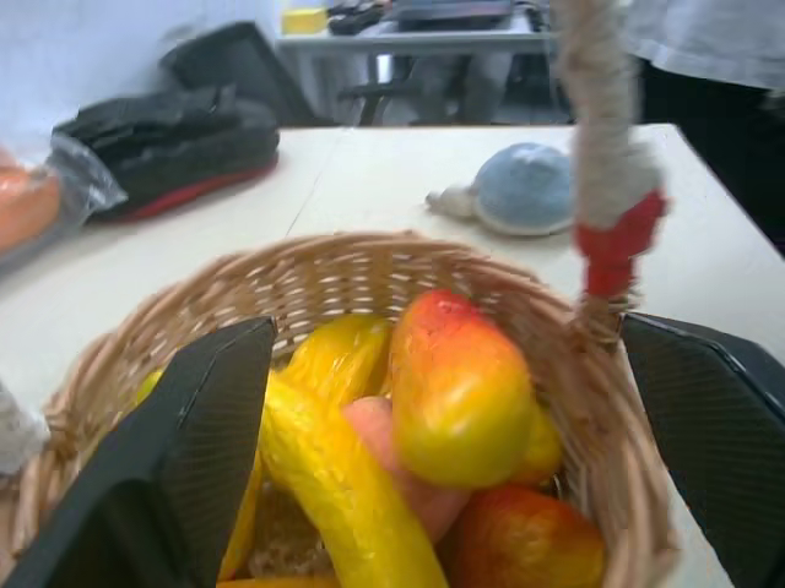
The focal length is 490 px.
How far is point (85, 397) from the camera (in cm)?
18.7
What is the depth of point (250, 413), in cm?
8.8
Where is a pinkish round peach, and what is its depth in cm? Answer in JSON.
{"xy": [393, 459], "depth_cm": 16.0}
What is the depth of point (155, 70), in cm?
81.9
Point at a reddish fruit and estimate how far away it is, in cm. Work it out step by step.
Location: (521, 544)
Edge pixels: (449, 534), (600, 534)
Span in pixels = 600 - 449 = 151 px
Actual span: about 5.0 cm
Distance from the camera = focal length * actual span / span in pixels = 490 * 5.0 / 151 = 16.2 cm
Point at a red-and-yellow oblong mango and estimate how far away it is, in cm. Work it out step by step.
Location: (460, 386)
Edge pixels: (392, 400), (530, 380)
Span in pixels = sqrt((530 - 392)^2 + (400 - 380)^2) = 139 px
Actual span: about 4.7 cm
Distance from the camera = focal length * actual span / span in pixels = 490 * 4.7 / 139 = 16.6 cm
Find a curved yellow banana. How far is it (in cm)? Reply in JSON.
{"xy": [340, 471], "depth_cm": 14.7}
